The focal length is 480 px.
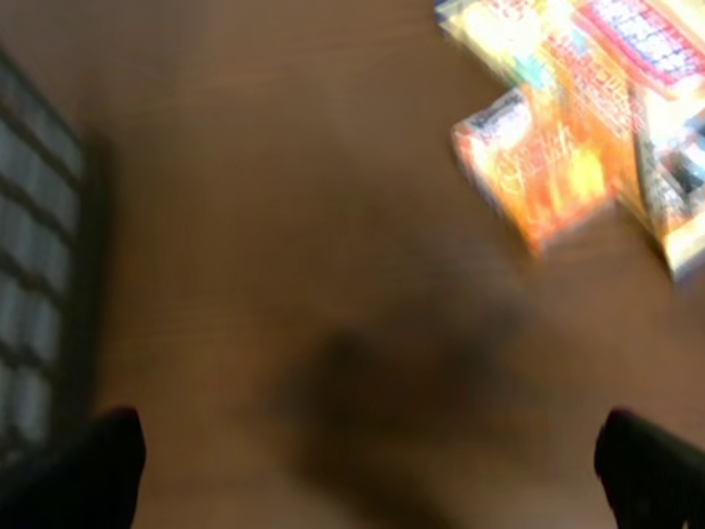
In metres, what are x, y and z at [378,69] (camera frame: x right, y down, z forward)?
(0.018, -0.132, 0.323)

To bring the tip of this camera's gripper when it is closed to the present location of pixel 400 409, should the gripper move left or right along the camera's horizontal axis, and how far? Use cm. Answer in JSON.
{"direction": "right", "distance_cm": 2.1}

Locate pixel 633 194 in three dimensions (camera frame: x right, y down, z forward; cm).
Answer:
(14.0, -3.5, 23.3)

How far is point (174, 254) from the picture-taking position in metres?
0.295

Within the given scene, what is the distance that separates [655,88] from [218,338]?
262mm

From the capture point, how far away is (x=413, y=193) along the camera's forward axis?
278 millimetres

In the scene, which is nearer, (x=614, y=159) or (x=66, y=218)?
(x=614, y=159)

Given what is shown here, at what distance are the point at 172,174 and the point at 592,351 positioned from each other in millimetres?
274

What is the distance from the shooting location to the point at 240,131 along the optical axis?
0.325 metres

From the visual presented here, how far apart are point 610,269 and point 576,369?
0.055 m

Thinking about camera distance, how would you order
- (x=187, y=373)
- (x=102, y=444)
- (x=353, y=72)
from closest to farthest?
(x=102, y=444)
(x=187, y=373)
(x=353, y=72)

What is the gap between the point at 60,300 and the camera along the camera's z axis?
247 mm

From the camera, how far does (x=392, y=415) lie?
23.0cm

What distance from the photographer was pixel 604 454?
3.55 inches

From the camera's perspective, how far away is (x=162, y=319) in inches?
10.92

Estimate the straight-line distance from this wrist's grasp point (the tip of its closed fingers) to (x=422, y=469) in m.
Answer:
0.140

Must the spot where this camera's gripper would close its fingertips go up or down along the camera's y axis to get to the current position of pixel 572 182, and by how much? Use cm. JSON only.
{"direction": "up", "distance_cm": 7.4}

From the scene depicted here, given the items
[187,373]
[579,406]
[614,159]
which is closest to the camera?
[579,406]

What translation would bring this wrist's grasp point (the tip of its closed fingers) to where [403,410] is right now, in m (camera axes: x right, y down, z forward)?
(0.023, 0.037, 0.135)

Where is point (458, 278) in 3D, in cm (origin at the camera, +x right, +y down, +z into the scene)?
(5.6, 0.7, 25.1)

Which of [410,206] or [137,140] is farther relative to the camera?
[137,140]

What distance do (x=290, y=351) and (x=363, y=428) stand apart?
0.056 m

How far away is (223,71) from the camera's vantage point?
35.3 cm

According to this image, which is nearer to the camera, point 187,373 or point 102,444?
point 102,444

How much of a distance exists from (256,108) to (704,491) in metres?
0.323

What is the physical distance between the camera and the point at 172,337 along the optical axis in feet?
0.890

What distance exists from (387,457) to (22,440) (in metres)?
0.158
